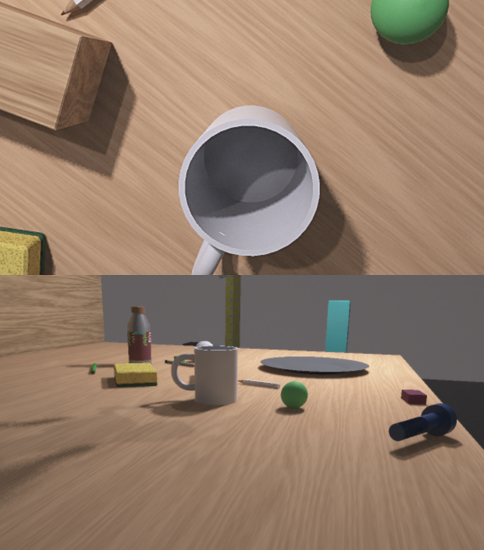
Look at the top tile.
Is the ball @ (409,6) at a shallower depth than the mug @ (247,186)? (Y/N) Y
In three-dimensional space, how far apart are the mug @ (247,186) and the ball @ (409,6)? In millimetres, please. 140 mm
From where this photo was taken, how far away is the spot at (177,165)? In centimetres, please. 28.7 cm
